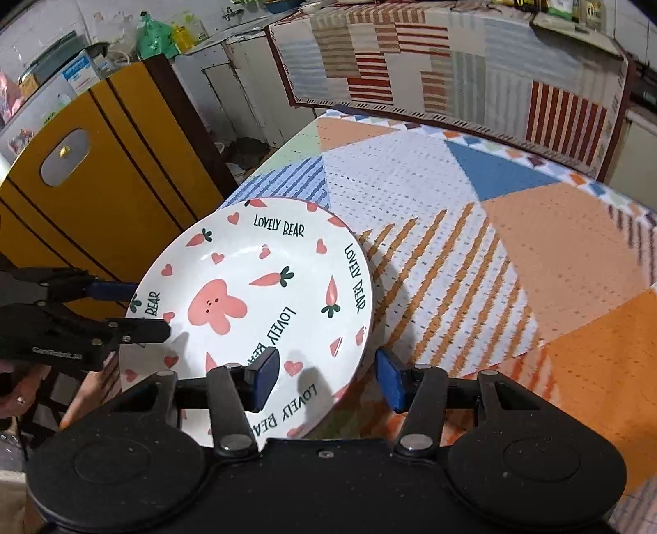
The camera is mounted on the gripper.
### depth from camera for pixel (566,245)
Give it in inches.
6.9in

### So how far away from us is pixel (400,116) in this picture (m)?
1.036m

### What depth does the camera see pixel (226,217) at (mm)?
248mm

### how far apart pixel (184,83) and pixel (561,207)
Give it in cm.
233.3cm

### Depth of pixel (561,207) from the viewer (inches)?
7.6in

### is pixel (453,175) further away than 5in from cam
yes

